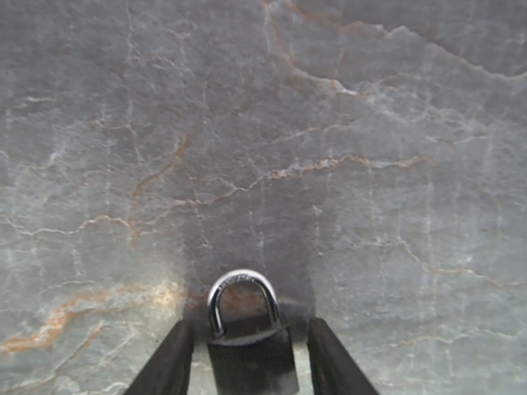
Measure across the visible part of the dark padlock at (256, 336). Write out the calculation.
Physical span ≈ 3.2 cm
Edge pixels: (208, 347), (288, 330)
Apparent span = √((288 − 208)² + (347 − 330)²) = 82 px
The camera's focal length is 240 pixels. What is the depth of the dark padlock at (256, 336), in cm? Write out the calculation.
Depth = focal length × physical span ÷ apparent span = 240 × 3.2 ÷ 82 = 9.4 cm
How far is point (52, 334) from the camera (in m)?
0.097
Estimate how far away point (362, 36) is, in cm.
8.3
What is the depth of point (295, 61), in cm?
8.4
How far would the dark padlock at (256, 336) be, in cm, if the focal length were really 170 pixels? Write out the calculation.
Depth = focal length × physical span ÷ apparent span = 170 × 3.2 ÷ 82 = 6.6 cm
